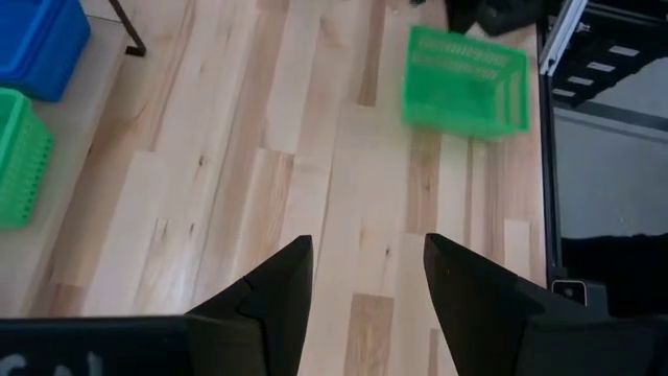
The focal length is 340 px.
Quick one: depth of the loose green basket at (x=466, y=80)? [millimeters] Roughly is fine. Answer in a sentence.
The loose green basket at (x=466, y=80) sits about 473 mm away.

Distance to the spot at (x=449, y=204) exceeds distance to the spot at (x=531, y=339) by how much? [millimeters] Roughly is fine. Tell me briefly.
Close to 360 mm.

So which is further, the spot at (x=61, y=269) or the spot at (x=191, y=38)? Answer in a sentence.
The spot at (x=191, y=38), it's more distant.

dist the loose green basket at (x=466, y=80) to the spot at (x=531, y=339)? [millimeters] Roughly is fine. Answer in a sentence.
I get 477 mm.

